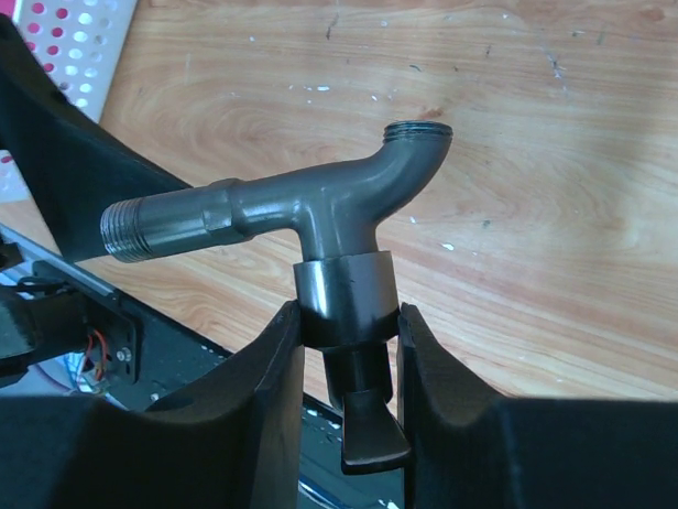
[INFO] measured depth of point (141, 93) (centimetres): 40.1
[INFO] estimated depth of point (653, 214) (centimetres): 19.9
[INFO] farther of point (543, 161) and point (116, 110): point (116, 110)
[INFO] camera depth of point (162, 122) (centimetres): 39.1
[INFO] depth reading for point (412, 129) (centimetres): 12.7
